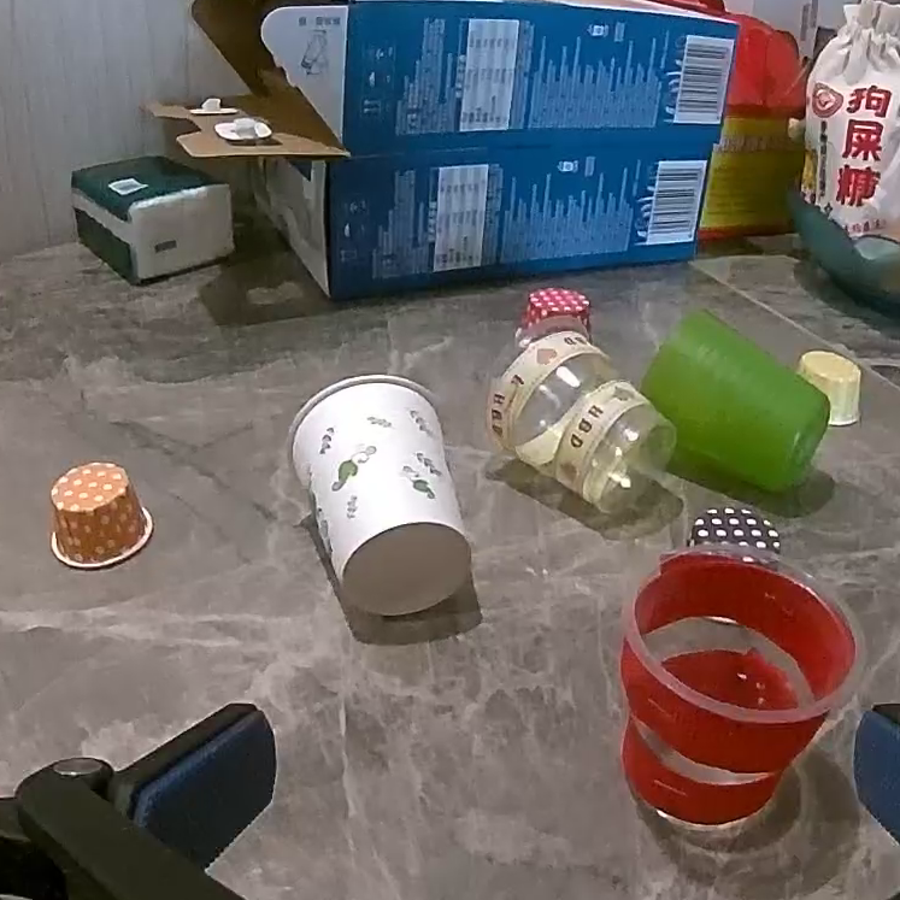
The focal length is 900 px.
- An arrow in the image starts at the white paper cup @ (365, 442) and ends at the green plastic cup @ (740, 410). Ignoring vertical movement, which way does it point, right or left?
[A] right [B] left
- [A]
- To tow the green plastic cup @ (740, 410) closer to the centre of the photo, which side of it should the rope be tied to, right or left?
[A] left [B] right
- [A]
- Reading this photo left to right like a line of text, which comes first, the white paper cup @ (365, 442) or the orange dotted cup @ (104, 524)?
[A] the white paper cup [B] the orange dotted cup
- [B]
